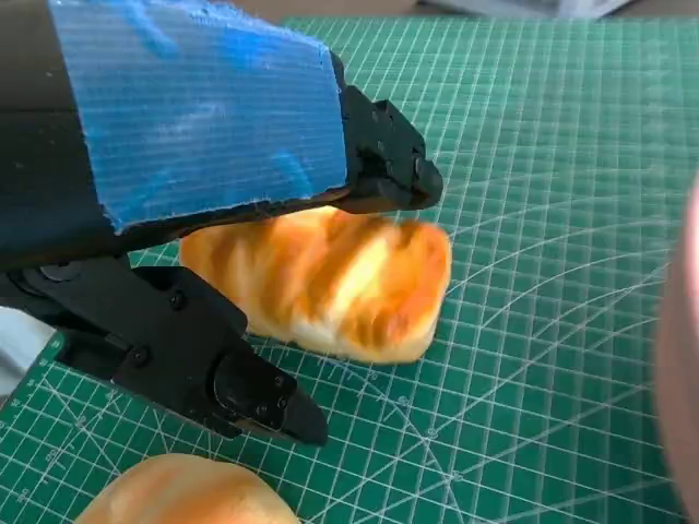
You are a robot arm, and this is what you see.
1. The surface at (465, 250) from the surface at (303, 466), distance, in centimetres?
11.5 centimetres
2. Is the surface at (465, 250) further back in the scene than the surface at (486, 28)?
no
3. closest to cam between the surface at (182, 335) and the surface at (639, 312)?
the surface at (182, 335)
